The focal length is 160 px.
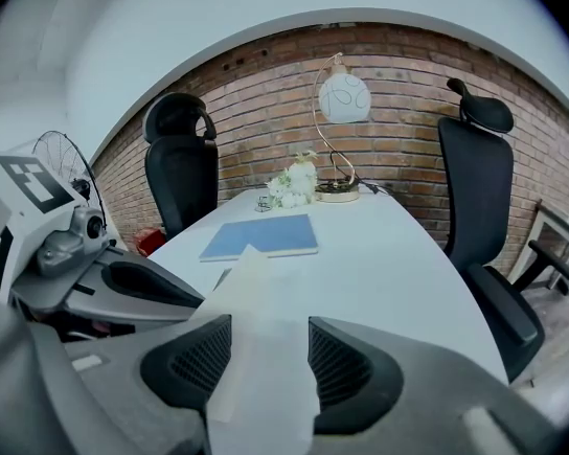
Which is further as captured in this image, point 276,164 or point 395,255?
point 276,164

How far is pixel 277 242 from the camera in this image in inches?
10.78

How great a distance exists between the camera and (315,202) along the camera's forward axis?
0.468 metres

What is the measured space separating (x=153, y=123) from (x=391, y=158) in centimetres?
84.6

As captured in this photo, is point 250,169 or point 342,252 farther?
point 250,169

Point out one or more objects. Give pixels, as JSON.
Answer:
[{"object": "glasses case", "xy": [272, 237]}]

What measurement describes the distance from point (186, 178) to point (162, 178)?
11.9 centimetres

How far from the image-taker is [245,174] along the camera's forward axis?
782mm

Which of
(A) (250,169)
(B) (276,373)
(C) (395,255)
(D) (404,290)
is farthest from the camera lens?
(A) (250,169)

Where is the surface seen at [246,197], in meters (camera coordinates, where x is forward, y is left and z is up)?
(0.644, 0.157, 0.128)

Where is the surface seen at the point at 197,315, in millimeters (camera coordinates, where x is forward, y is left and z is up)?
(94, 62, -63)

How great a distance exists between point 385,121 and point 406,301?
688 mm

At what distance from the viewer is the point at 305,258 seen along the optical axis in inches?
9.41

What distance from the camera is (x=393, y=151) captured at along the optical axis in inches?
22.43

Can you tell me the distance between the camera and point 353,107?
1.022ft

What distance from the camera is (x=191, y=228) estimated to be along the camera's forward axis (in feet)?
1.369

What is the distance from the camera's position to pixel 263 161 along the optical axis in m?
0.732

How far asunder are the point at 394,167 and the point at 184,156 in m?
0.778
